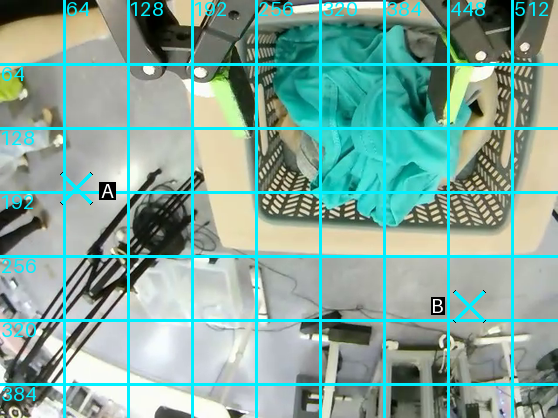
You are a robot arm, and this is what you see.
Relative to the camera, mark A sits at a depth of one hundred seventy-nine centimetres.
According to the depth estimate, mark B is one hundred sixty centimetres from the camera.
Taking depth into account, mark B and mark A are two hundred sixty centimetres apart.
